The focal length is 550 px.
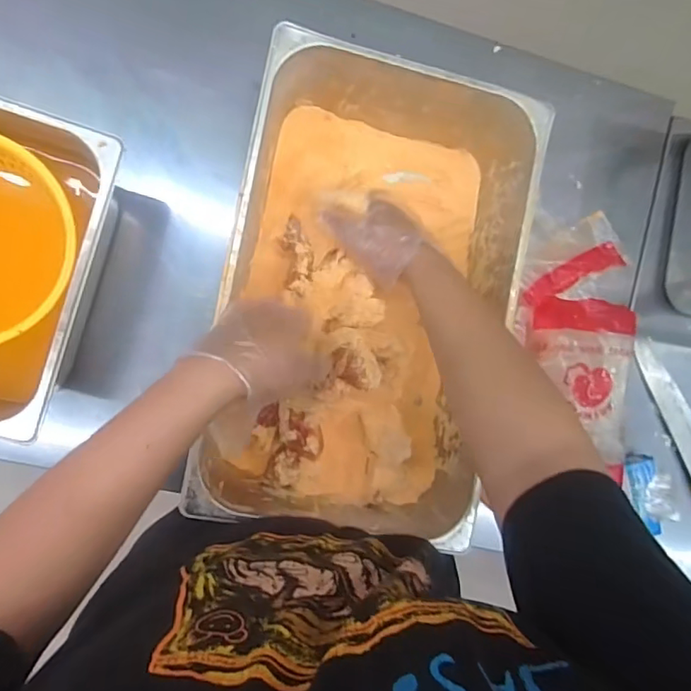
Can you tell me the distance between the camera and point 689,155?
2.641 ft

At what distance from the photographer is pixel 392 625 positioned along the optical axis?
294 mm

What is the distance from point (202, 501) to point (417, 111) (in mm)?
525

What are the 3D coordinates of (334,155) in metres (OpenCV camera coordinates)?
(-0.014, -0.243, 0.702)

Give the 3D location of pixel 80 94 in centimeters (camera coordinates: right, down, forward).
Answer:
(-33.5, -31.8, 69.4)

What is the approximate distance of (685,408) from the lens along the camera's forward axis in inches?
31.54

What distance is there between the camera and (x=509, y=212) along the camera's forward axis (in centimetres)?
66.2

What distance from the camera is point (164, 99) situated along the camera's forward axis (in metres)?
0.704

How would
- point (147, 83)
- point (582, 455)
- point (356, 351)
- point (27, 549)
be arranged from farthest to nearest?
1. point (147, 83)
2. point (356, 351)
3. point (582, 455)
4. point (27, 549)

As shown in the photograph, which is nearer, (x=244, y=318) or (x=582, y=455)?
(x=582, y=455)

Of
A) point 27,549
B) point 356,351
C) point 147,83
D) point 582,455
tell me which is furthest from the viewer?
point 147,83

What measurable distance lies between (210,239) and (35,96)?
0.905ft

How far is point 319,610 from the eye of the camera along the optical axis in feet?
1.127

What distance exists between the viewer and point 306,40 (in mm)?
583

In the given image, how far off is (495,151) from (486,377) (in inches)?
13.36

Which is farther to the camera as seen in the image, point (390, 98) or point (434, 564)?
point (434, 564)

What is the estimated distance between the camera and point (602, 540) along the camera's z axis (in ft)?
1.265

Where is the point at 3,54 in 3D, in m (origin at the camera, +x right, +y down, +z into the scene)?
(-0.426, -0.362, 0.682)

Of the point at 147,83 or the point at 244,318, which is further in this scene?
the point at 147,83

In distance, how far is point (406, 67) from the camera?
62.3 centimetres

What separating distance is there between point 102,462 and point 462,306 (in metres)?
0.337

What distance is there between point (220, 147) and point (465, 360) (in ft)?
1.457

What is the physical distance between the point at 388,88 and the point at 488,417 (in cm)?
41.5
